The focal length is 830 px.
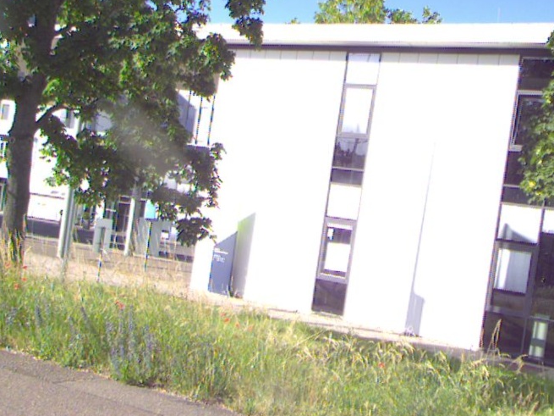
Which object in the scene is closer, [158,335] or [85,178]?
[158,335]

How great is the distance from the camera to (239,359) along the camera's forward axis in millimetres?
8683

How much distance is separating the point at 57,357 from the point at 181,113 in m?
9.04

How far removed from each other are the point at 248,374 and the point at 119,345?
1.62m

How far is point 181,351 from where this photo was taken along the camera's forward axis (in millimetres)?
8129

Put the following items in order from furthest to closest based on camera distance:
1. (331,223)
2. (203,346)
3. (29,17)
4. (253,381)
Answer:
(331,223) > (29,17) > (203,346) > (253,381)

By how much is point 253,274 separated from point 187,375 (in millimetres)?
18579

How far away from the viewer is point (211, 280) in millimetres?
26802

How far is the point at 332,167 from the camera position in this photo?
81.7 feet

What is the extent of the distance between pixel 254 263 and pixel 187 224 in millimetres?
11466

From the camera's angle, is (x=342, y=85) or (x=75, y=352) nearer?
(x=75, y=352)

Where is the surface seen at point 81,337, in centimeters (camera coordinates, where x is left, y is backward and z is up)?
(191, -834, -124)

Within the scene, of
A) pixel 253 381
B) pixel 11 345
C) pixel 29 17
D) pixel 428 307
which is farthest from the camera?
pixel 428 307

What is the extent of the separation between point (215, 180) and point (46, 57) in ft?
11.7

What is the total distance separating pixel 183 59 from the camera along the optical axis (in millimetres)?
13219

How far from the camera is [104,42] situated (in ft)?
45.4

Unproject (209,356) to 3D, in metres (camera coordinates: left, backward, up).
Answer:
(0.69, -8.67, -1.48)

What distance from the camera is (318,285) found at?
25.0m

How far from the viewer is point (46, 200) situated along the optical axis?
243ft

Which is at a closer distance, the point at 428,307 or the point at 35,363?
the point at 35,363

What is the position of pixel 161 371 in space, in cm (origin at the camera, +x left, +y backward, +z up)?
(107, -789, -148)

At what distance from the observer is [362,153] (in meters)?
29.7

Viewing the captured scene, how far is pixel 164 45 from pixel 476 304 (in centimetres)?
1200
